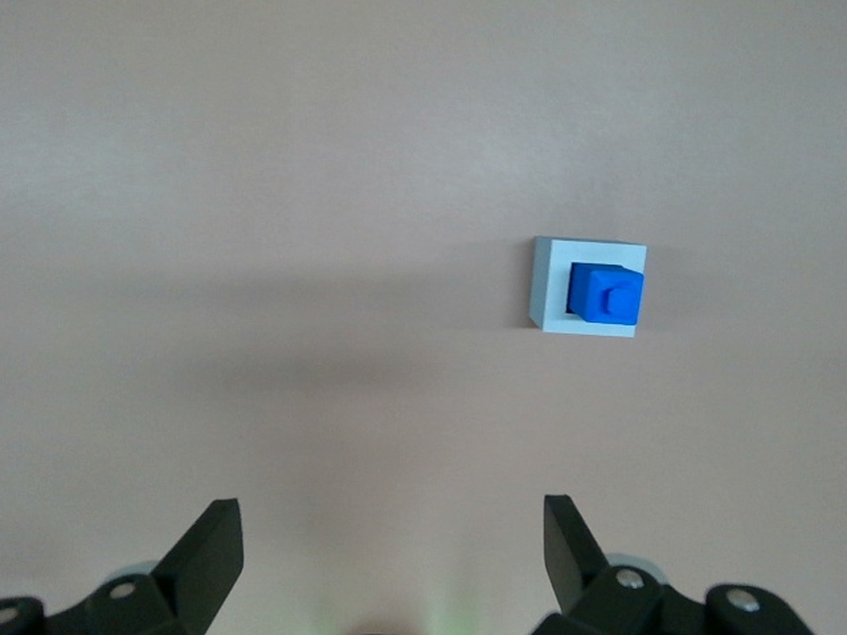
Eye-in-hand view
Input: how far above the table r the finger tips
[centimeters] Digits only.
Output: 42.7
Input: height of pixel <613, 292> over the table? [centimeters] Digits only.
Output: 12.6
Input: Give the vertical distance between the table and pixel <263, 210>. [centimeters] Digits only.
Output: 0.0
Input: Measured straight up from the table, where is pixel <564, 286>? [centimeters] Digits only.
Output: 7.5
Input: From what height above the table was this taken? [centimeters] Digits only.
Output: 56.8
